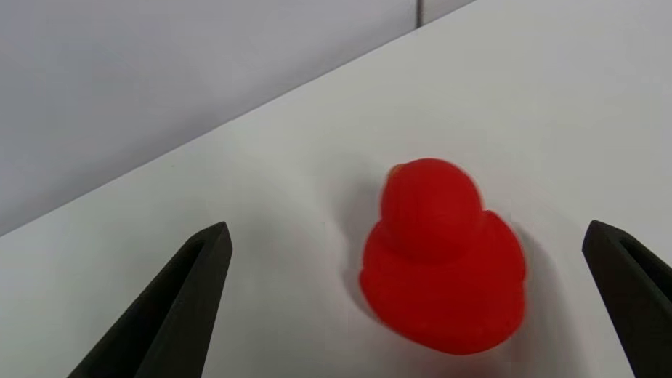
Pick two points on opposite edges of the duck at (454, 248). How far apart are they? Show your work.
Real size: about 4.8 cm
Edge pixels: (422, 345), (476, 185)
Size in the image = sqrt((476 - 422)^2 + (345 - 185)^2) = 169 px
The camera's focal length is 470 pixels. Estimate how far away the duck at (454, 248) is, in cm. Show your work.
Distance from the camera = focal length * real size / size in the image = 470 * 4.8 / 169 = 13.3 cm
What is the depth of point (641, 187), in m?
0.168
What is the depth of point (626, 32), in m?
0.210
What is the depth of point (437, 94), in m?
0.196
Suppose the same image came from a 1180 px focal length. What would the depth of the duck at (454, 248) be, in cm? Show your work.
Distance from the camera = focal length * real size / size in the image = 1180 * 4.8 / 169 = 33.5 cm
